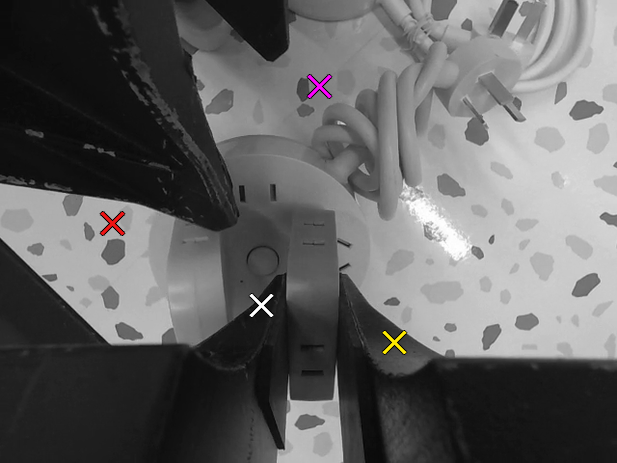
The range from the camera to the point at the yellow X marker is 80 millimetres.
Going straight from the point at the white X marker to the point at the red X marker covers 184 millimetres.
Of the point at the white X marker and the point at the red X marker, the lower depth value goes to the point at the white X marker.
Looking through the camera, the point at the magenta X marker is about 233 millimetres away.
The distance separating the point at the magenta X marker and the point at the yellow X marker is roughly 192 millimetres.
